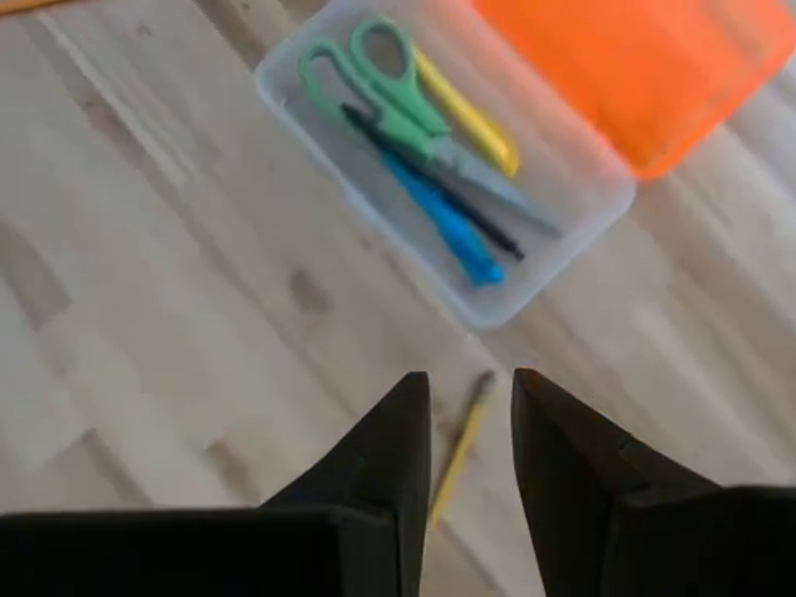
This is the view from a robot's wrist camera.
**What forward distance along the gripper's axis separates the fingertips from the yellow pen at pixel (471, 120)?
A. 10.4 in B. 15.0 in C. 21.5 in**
A. 10.4 in

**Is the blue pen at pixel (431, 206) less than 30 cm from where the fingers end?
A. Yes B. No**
A. Yes

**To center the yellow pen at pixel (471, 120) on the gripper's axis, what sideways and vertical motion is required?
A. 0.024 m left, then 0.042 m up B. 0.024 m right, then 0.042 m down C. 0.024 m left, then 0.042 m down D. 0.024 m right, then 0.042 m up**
D. 0.024 m right, then 0.042 m up

